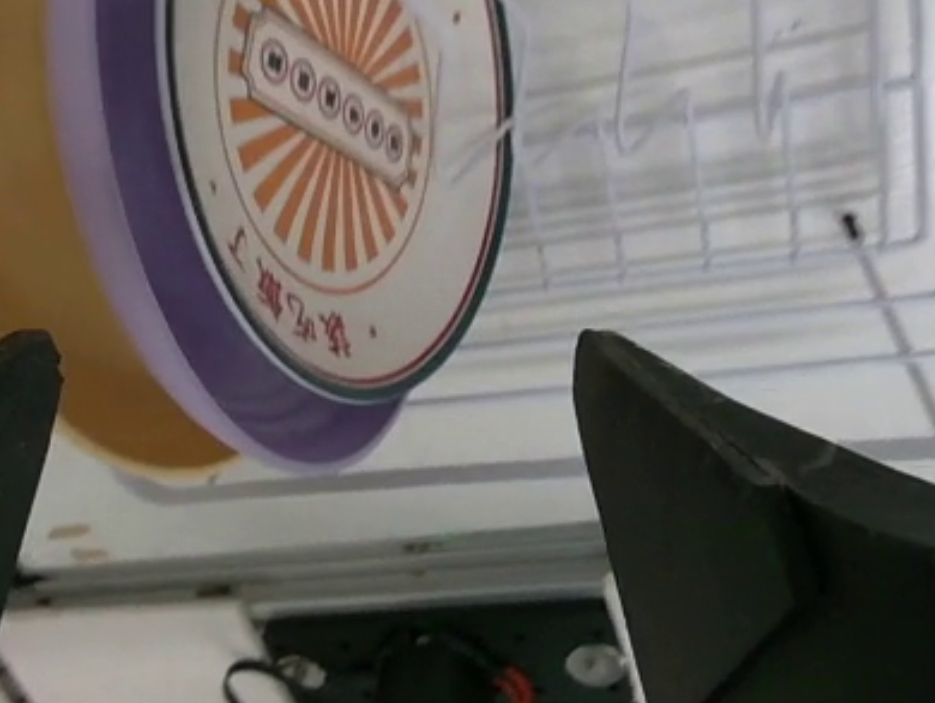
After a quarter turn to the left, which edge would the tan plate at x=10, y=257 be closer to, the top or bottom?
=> bottom
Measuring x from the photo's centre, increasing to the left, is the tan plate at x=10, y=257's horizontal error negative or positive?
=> positive
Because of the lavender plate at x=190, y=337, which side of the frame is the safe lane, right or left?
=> right
